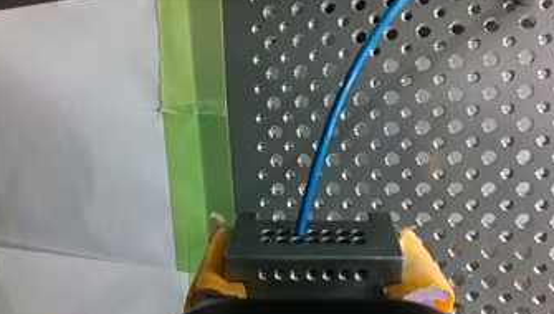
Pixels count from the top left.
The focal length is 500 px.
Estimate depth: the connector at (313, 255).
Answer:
About 12.0 cm
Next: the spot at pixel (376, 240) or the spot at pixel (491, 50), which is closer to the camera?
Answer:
The spot at pixel (376, 240)
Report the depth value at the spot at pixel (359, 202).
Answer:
About 33.3 cm
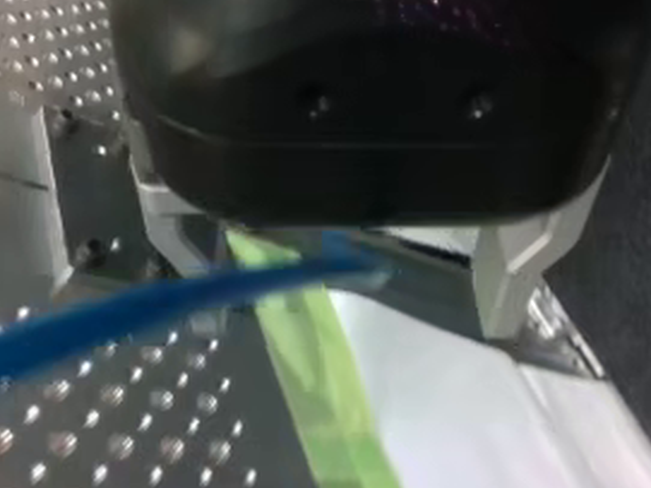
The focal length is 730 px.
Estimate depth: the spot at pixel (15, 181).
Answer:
About 29.1 cm
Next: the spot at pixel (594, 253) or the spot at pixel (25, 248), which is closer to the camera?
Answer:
The spot at pixel (25, 248)
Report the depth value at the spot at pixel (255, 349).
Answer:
About 31.4 cm
